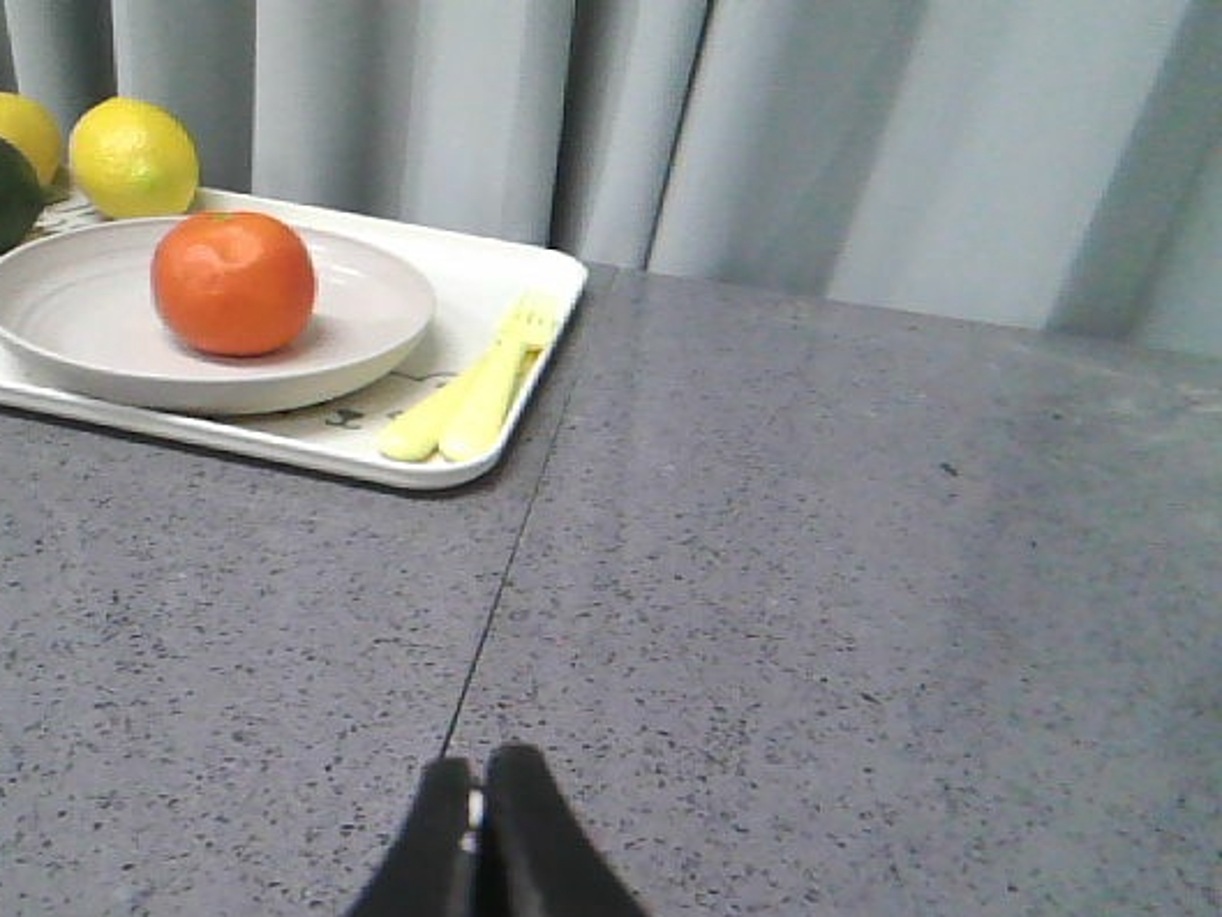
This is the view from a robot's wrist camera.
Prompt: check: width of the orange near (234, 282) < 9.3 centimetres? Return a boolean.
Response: True

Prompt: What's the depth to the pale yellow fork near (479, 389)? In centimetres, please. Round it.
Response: About 48 centimetres

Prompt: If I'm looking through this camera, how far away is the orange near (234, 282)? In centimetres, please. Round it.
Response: About 48 centimetres

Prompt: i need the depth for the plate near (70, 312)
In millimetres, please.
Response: About 534 millimetres

